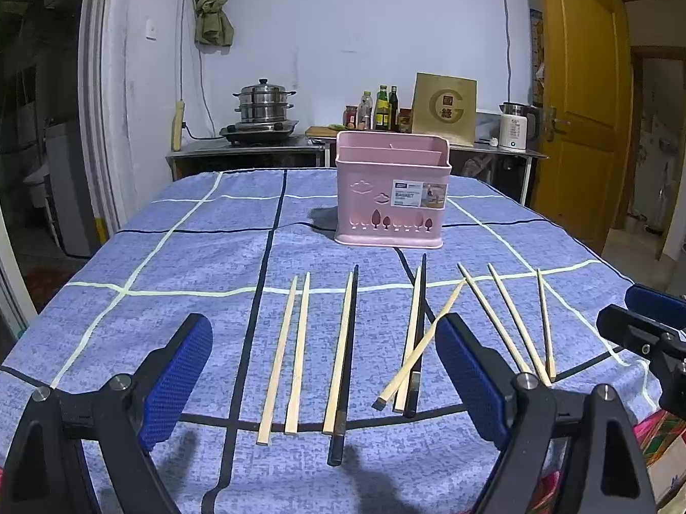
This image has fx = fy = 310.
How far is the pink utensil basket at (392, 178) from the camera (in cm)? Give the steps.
Real size ≈ 13.8 cm
Edge pixels: (337, 187), (446, 192)
Apparent size = √((446 − 337)² + (192 − 187)²) = 109 px
Distance = focal length × real size ÷ apparent size = 310 × 13.8 ÷ 109 = 39.2 cm
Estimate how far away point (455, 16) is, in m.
1.405
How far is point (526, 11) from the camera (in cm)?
130.7
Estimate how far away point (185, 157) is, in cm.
132.3
